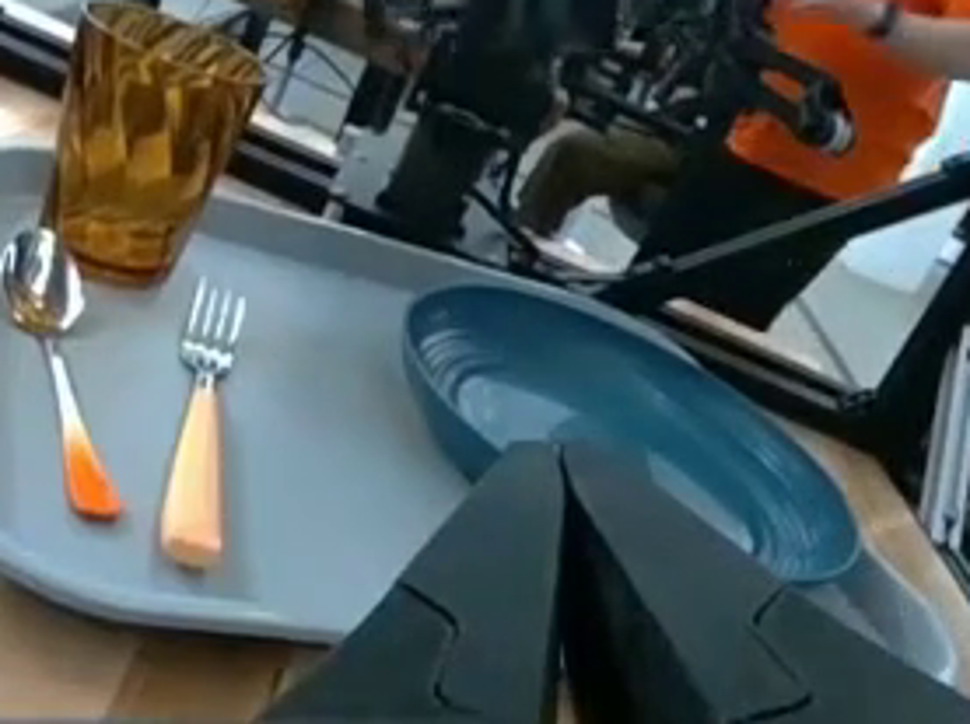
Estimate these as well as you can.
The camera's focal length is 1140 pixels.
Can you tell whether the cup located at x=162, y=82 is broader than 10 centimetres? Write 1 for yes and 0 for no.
0
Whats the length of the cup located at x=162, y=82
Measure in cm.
13.0 centimetres
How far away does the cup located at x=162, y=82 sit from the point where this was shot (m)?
0.509 metres
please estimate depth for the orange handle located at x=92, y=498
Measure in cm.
38.9 centimetres
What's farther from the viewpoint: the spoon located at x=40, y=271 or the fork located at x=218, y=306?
the fork
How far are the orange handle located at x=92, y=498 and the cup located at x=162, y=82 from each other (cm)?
20.5 centimetres
